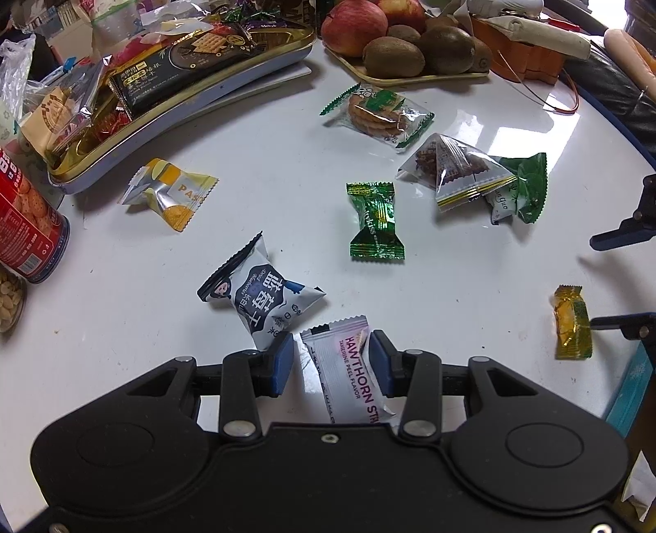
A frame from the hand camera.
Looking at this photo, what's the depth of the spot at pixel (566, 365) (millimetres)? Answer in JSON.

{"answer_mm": 158}

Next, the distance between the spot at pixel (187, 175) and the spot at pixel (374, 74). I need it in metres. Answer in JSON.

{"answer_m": 0.21}

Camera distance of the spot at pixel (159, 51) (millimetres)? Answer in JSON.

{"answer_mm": 198}

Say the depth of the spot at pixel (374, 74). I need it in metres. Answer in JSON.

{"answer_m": 0.27}

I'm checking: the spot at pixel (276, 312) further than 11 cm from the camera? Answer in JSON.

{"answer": true}

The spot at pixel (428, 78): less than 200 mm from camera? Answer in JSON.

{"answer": false}

